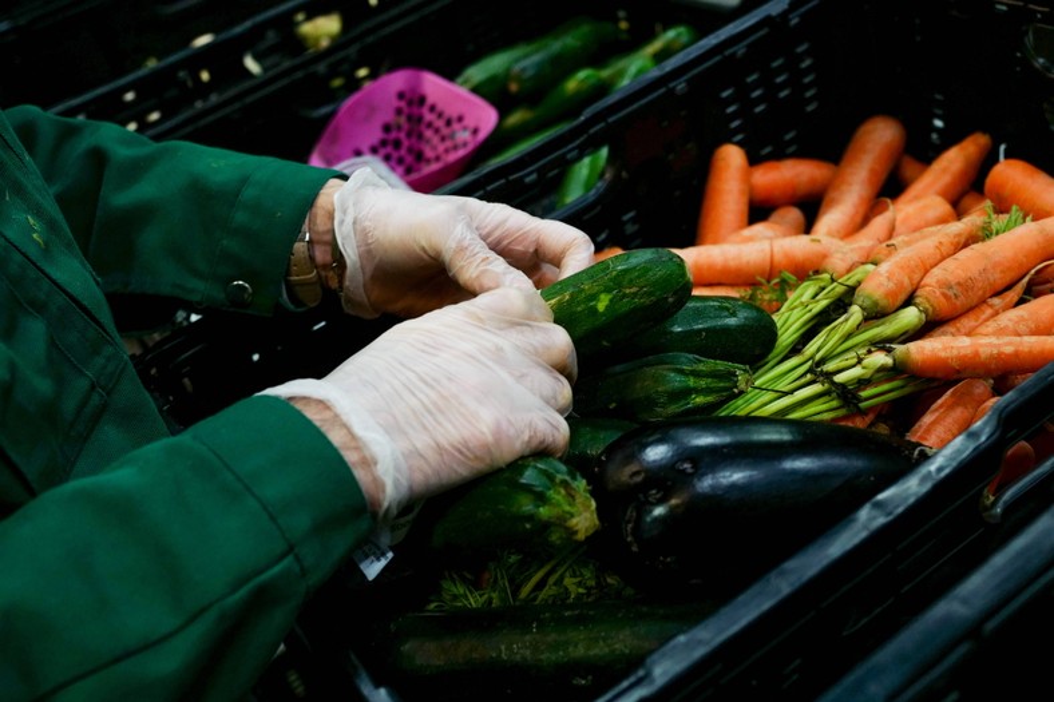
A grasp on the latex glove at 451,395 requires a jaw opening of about 10.0 centimeters.
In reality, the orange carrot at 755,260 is 3.3 centimeters wide.
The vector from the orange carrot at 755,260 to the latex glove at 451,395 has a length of 38.6 centimeters.
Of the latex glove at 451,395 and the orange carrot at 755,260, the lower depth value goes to the latex glove.
